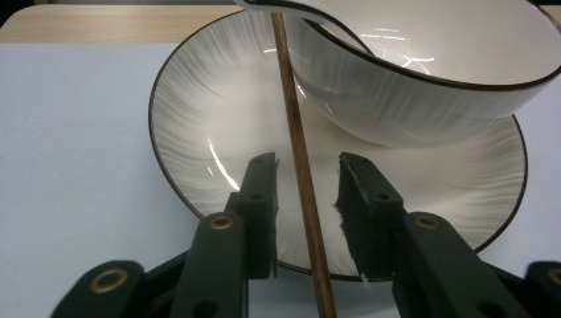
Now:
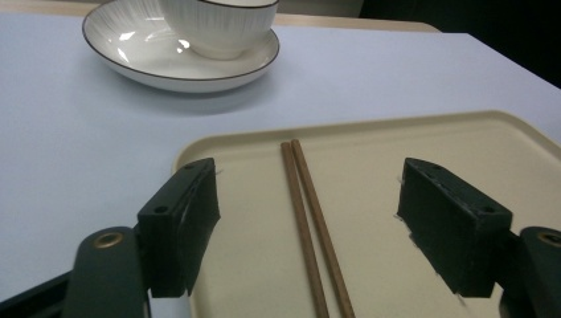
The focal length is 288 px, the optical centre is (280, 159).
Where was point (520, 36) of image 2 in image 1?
out of view
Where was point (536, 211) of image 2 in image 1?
out of view
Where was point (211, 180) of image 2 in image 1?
on the gripper
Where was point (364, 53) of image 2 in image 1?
out of view
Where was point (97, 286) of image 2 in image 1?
on the gripper
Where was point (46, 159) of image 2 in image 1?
out of view
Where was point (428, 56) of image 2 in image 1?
out of view
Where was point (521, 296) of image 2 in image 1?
on the gripper
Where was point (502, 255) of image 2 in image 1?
on the gripper
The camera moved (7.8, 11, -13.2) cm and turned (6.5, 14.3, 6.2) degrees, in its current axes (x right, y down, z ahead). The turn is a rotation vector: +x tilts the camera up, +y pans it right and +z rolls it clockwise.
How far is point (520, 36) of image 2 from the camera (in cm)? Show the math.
Same point in image 1: out of view, so can't triangulate
Estimated depth ≈ 81.4 cm
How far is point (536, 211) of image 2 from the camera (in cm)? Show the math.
Same point in image 1: out of view, so can't triangulate
Estimated depth ≈ 24.6 cm
